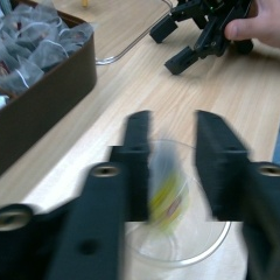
Who's closer to the camera, point 201,78 or point 49,46?
Point 49,46

Compute the norm of the vector from point 201,78 to point 56,27.
About 19.0 cm

What's the z-distance of point 162,70 from the camera?
About 35.1 cm

